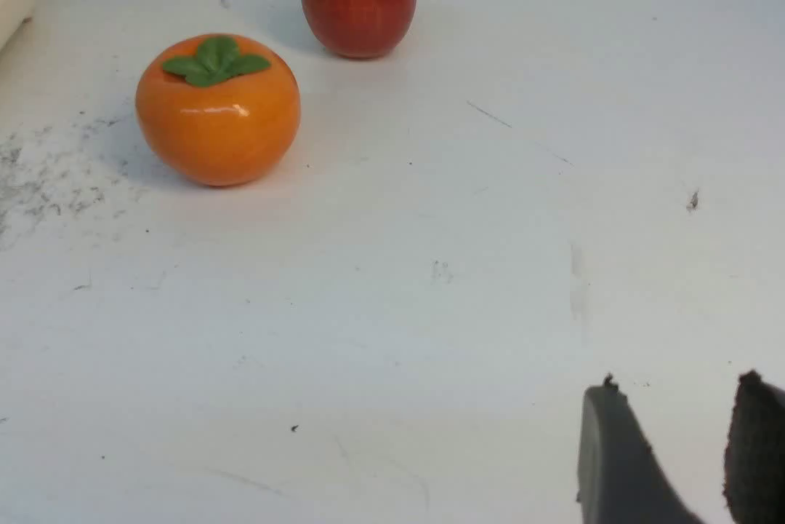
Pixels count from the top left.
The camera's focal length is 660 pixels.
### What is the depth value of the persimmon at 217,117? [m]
0.321m

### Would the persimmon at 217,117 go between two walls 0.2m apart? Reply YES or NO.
YES

